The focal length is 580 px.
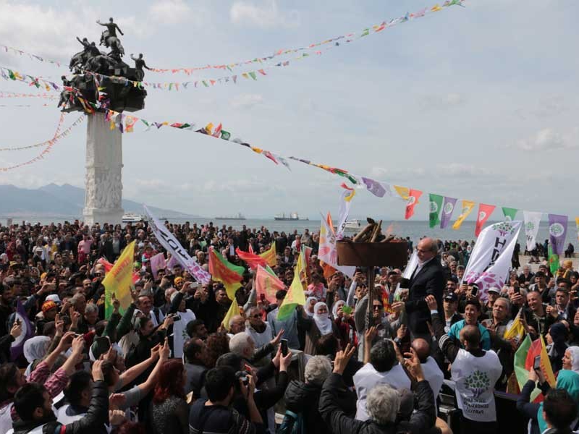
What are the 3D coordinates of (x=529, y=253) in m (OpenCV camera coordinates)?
(13.47, 2.06, 33.17)

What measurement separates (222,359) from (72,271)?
13003mm

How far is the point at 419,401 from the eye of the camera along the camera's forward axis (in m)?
4.29

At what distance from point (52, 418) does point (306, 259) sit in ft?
29.9

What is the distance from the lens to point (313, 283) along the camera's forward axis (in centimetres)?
1083

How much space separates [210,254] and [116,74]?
64.3 ft

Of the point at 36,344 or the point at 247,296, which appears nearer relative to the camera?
the point at 36,344

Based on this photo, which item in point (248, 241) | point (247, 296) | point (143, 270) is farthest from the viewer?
point (248, 241)

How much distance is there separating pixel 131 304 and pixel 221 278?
142 inches

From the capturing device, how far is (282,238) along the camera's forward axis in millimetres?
24922

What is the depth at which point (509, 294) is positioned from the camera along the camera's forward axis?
407 inches

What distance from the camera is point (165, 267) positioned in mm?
13350

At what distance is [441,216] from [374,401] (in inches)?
370

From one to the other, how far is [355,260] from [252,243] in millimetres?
18404

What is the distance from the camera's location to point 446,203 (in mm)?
12842

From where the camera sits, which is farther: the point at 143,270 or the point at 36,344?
the point at 143,270

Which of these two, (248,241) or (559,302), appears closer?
(559,302)

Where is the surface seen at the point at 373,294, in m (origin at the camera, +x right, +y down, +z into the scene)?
(0.81, 0.75, 5.69)

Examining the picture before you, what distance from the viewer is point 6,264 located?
14.1 m

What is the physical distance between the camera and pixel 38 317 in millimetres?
7627

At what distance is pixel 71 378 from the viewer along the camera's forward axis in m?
4.04

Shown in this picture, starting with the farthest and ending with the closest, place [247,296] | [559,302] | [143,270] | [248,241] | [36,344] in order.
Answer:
[248,241] > [143,270] > [247,296] > [559,302] > [36,344]

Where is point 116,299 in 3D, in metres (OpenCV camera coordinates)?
(-2.25, 1.07, 7.52)
